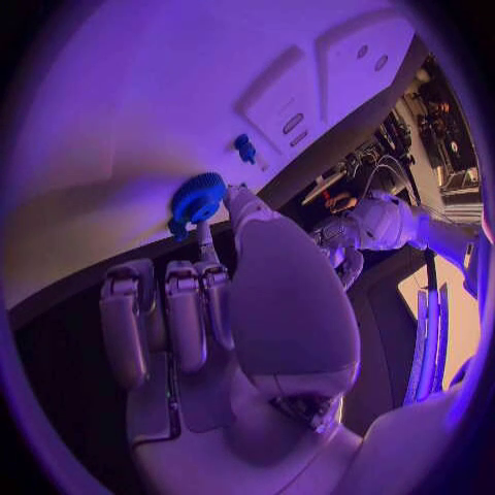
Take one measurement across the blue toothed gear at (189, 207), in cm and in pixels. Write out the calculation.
Physical span ~ 7.9 cm
Edge pixels: (169, 228), (221, 176)
Apparent span = sqrt((221 - 169)**2 + (228 - 176)**2) = 74 px
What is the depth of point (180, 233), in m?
0.155
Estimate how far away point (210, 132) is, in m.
0.083
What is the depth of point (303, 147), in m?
0.183
